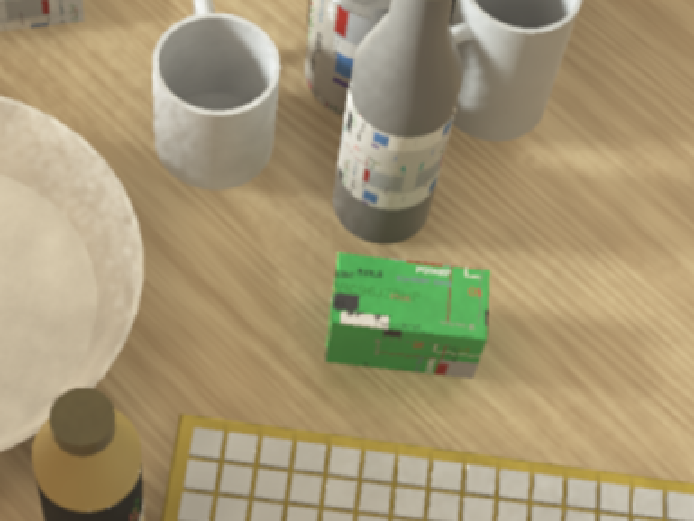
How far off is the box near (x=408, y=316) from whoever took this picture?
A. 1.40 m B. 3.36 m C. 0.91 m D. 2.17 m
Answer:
C
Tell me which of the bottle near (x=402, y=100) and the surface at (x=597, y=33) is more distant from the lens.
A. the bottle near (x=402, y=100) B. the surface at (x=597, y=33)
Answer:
B
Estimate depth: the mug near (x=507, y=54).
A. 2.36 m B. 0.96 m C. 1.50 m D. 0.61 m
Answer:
B
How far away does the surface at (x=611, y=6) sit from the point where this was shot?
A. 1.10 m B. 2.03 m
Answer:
A
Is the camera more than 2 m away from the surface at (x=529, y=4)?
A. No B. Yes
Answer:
A
